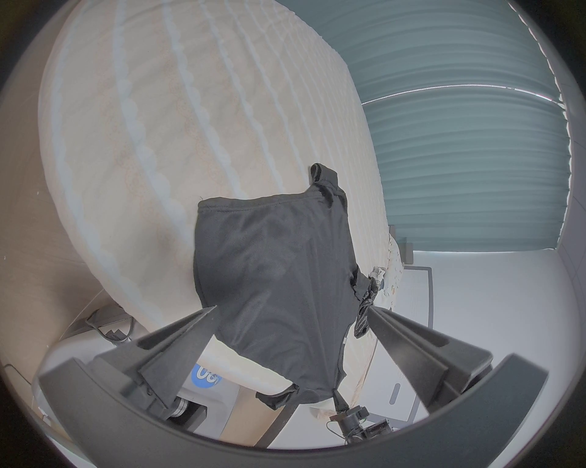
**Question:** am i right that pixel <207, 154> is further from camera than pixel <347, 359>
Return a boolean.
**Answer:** false

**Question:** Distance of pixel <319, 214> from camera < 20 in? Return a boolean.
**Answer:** true

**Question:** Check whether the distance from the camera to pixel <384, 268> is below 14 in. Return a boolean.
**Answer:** false

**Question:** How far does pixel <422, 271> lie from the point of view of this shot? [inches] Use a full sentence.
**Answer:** The range from the camera to pixel <422, 271> is 52.5 in.

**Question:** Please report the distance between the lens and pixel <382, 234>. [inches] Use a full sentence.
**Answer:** Seen from the camera, pixel <382, 234> lies at a depth of 41.1 in.

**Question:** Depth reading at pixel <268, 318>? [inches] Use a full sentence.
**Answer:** The distance between the camera and pixel <268, 318> comes out to 8.1 in.

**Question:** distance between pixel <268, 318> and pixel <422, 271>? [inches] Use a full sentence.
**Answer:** The straight-line distance between pixel <268, 318> and pixel <422, 271> is 71.1 in.

